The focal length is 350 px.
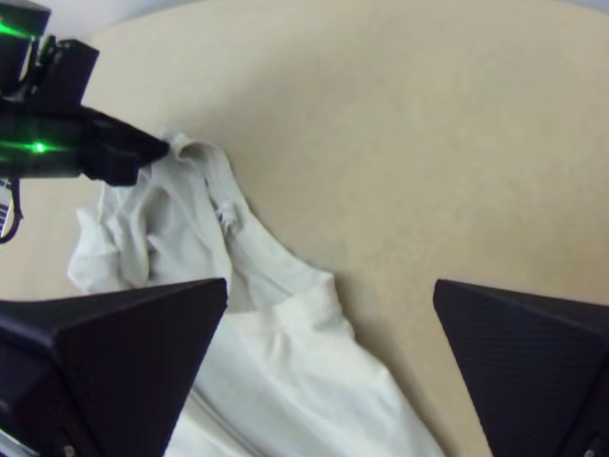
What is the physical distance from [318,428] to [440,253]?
140mm

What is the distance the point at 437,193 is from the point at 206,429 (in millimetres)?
244

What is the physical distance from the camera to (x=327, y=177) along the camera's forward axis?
0.799 ft

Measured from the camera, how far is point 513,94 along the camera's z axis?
20.3 cm

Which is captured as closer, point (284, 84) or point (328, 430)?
point (328, 430)

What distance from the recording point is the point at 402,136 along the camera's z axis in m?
0.23

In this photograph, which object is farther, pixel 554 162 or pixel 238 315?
pixel 238 315

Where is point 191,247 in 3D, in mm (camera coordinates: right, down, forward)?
(-93, 16, 274)

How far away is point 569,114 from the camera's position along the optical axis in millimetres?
183

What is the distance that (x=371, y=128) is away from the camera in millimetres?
240

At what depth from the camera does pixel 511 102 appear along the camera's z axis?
20.3 centimetres

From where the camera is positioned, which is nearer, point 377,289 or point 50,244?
point 377,289

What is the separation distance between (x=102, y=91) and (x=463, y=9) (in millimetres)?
481

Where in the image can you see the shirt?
(293,402)

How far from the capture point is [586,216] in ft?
0.55

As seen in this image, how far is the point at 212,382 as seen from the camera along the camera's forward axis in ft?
0.78

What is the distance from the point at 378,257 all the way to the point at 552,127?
6.11 inches

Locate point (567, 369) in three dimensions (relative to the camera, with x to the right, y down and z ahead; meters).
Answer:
(0.046, 0.027, 0.045)
